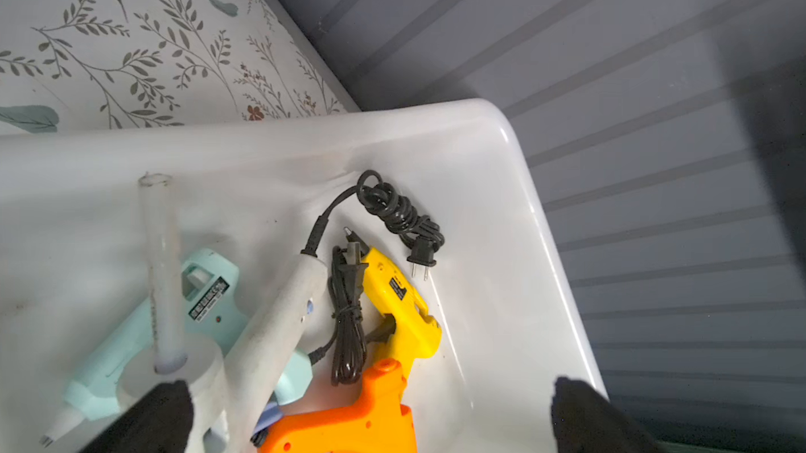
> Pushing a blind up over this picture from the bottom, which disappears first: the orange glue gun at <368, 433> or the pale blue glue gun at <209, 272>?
the orange glue gun
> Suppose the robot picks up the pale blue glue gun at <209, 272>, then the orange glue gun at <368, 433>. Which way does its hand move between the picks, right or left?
right
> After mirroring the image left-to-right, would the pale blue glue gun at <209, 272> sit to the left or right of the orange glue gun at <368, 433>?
right
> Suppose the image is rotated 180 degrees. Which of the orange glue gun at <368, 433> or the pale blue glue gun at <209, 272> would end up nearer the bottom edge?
the pale blue glue gun
